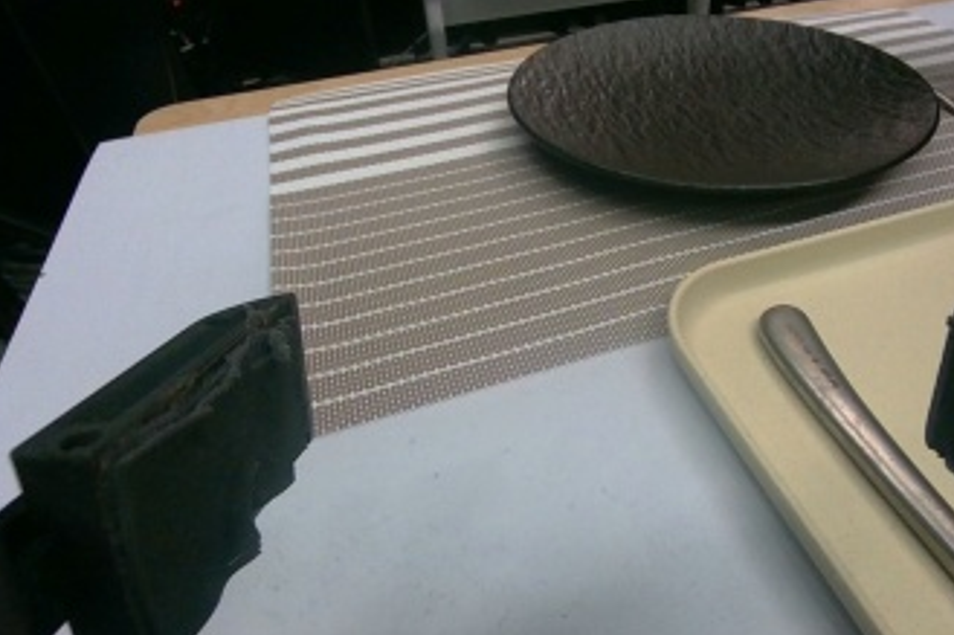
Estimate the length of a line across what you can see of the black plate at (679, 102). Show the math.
True size ≈ 20.2 cm
Opposite edges: (508, 93), (937, 114)
Size in the image = √((937 - 508)² + (114 - 93)²) = 430 px
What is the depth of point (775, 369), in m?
0.198
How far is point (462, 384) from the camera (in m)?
0.202
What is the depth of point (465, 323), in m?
0.224
